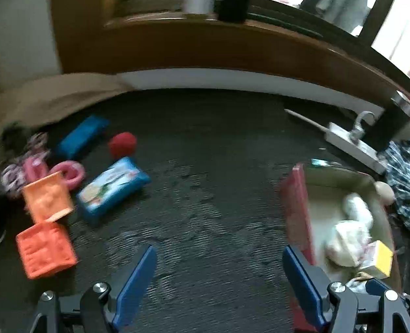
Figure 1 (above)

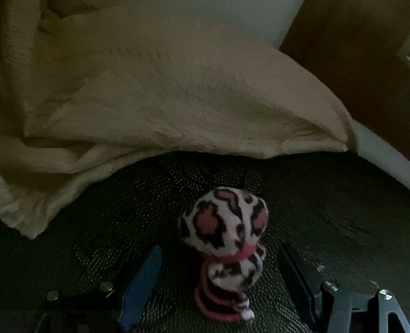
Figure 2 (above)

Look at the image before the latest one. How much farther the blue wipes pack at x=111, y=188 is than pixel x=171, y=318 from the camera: 7 cm.
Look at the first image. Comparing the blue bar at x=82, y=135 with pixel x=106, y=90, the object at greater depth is pixel x=106, y=90.
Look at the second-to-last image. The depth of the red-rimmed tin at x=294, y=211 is 24 cm.
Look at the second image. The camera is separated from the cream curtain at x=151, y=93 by 13 cm.
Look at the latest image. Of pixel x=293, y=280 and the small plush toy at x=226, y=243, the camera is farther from the small plush toy at x=226, y=243.
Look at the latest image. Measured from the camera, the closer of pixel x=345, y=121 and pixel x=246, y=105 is pixel x=246, y=105.
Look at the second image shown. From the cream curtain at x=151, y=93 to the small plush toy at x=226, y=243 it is 11 cm.
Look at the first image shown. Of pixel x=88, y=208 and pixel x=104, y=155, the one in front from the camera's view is pixel x=88, y=208.
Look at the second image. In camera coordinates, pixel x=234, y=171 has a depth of 18 cm.
